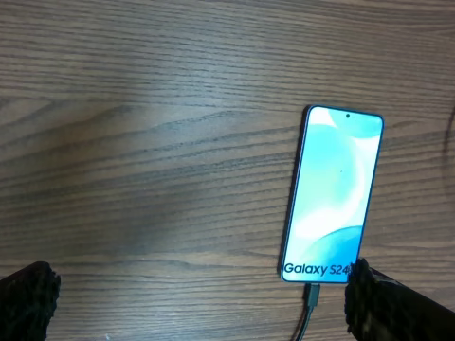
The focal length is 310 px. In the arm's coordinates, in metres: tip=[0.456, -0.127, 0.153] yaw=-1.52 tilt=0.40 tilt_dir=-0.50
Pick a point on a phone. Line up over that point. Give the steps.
Phone: pixel (340, 141)
Spot straight below the gripper: (162, 189)
Gap right in the picture ≈ 0.152 m
Gap up in the picture ≈ 0.039 m
Picture right, in the arm's axes = (cos(yaw), sin(yaw)) = (cos(-1.52), sin(-1.52)) = (0.051, -0.999)
Picture up, in the arm's axes = (-sin(yaw), cos(yaw)) = (0.999, 0.051)
Move = gap right × picture right + gap up × picture up = 0.152 × (0.051, -0.999) + 0.039 × (0.999, 0.051) = (0.047, -0.150) m
New position = tip + move = (0.456, -0.127) + (0.047, -0.150) = (0.503, -0.277) m
Length of the move = √(0.047² + (-0.150)²) = 0.157 m
Lined up to begin with (within 0.02 m)? 0.157 ≥ 0.02, so no
